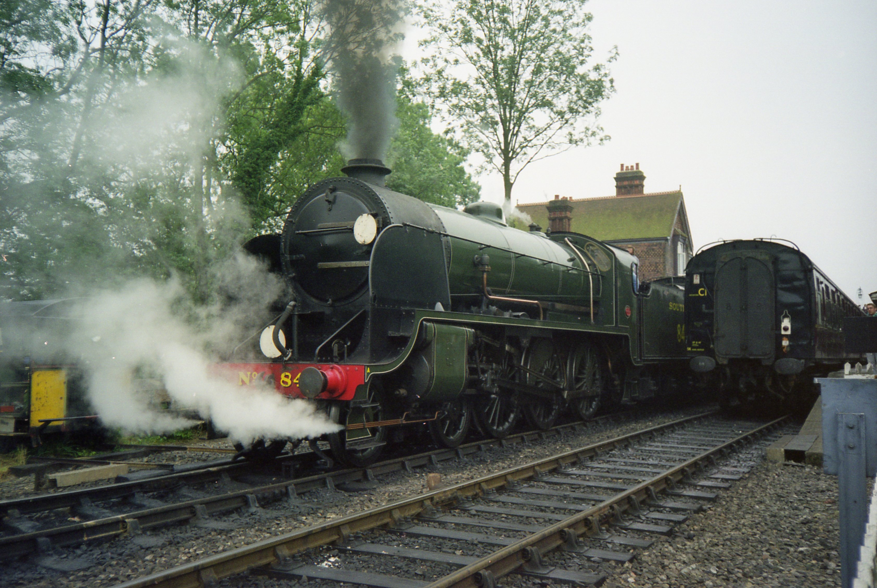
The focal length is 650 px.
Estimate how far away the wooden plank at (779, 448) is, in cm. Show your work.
Edges: (787, 434), (775, 462)
Physical span ~ 33.3 cm
Span in the image = sqrt((787 - 775)**2 + (462 - 434)**2) = 30 px
Depth = focal length * physical span / span in the image = 650 * 33.3 / 30 = 721.5 cm
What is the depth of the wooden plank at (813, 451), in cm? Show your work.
Edges: (818, 435), (816, 466)
Physical span ~ 31.9 cm
Span in the image = sqrt((818 - 816)**2 + (466 - 435)**2) = 31 px
Depth = focal length * physical span / span in the image = 650 * 31.9 / 31 = 668.9 cm
